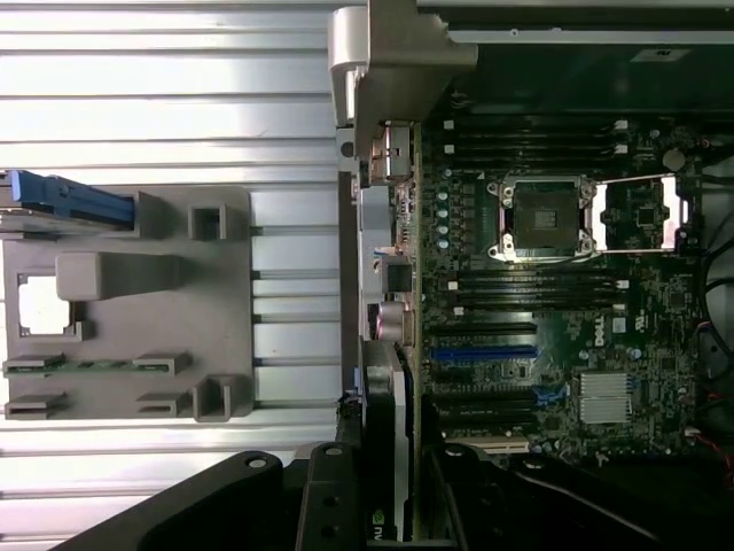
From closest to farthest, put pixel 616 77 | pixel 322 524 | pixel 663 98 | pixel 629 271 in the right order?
pixel 322 524, pixel 616 77, pixel 663 98, pixel 629 271

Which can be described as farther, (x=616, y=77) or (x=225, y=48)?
(x=225, y=48)

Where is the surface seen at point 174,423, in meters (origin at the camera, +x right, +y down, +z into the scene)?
(-0.177, 0.132, 0.415)

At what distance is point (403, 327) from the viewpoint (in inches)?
5.68

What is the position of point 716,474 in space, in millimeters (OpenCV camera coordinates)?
(296, 164, 378)

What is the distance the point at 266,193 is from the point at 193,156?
7.4cm

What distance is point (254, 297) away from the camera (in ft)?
1.352

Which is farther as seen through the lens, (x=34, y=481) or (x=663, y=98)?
(x=34, y=481)

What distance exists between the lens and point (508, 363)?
400 mm

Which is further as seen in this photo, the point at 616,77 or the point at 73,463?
the point at 73,463

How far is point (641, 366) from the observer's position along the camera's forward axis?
403mm

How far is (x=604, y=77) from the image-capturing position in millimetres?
306

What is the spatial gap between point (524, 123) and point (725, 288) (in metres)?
0.245

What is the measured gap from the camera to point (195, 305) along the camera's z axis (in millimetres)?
407

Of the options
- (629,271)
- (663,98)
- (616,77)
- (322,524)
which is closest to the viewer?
(322,524)

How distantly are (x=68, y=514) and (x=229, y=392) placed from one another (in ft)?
0.698

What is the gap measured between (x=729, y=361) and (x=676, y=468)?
0.347 feet

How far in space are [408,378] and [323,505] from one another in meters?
0.054

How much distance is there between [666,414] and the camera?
406 millimetres

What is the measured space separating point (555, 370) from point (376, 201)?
0.251 meters

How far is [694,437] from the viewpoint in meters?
0.404

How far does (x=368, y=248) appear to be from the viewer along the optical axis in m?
0.244

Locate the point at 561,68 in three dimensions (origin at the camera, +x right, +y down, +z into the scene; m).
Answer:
(0.124, -0.135, 0.284)
